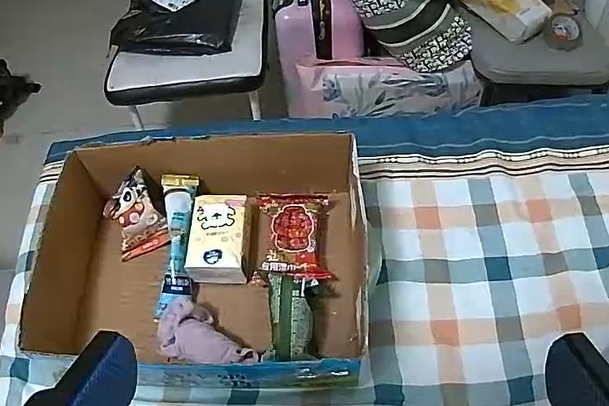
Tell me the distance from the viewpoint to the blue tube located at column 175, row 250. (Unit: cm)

The camera is 54.5 centimetres from the blue tube located at column 175, row 250.

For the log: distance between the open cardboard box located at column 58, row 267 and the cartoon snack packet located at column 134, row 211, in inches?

I'd say 4.4 inches.

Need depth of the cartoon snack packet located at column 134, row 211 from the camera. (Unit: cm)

It's 55.5 centimetres away.

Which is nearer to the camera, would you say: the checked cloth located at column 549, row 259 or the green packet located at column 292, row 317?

The nearer one is the green packet.

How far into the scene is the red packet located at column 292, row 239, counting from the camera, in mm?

I'd say 557 millimetres.

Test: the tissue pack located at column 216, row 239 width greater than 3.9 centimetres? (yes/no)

yes

